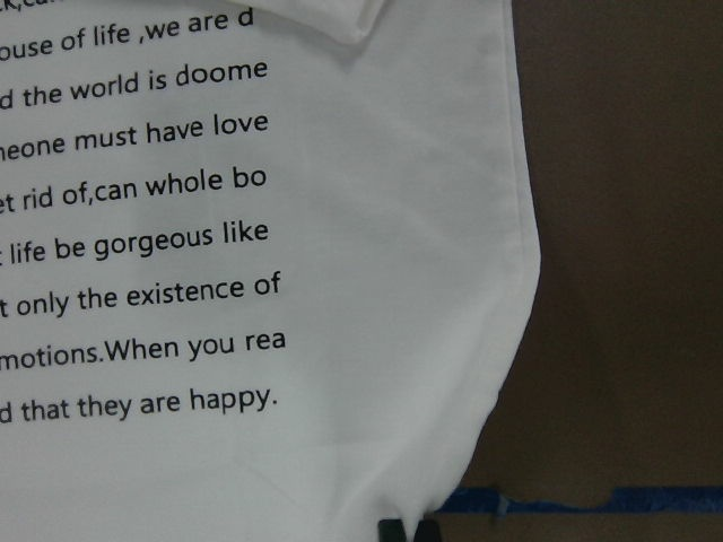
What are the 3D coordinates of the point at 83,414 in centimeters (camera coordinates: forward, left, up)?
(21.9, 11.8, -6.1)

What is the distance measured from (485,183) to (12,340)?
209 millimetres

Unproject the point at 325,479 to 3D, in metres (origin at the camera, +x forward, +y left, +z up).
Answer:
(0.209, 0.015, -0.084)

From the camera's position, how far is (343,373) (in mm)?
211

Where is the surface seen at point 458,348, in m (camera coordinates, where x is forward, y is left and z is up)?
(0.206, -0.038, -0.031)

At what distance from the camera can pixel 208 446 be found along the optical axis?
0.705 ft

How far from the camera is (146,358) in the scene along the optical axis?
0.715 feet

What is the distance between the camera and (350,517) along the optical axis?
0.631ft

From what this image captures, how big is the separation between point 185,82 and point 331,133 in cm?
6.6

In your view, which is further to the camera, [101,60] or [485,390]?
[101,60]

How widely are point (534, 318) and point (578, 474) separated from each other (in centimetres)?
6.3

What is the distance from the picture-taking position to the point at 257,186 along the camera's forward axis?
0.216 metres

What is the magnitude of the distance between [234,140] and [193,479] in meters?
0.141

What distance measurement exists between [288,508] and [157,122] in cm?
16.9

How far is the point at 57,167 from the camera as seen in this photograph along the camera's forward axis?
0.223 metres

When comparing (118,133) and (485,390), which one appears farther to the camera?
(118,133)

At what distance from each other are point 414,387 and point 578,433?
0.219 feet

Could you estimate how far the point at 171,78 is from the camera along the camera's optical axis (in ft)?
0.723

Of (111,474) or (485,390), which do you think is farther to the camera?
(111,474)

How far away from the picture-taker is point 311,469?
0.691ft

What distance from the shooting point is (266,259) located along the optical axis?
0.705ft
